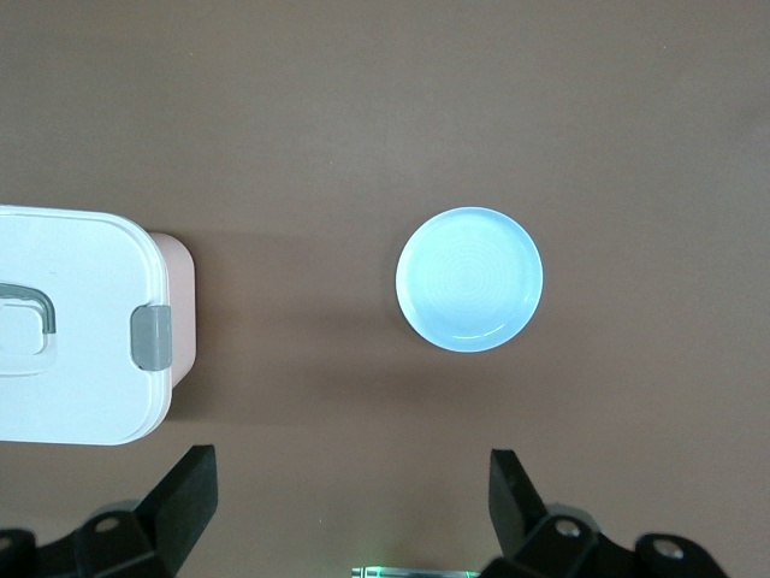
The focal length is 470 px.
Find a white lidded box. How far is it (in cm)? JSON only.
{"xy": [72, 325], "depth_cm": 45.6}
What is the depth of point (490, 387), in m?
0.63
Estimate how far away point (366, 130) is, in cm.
57.6
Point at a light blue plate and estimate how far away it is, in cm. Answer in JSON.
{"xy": [468, 279], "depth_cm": 59.8}
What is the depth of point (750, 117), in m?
0.57
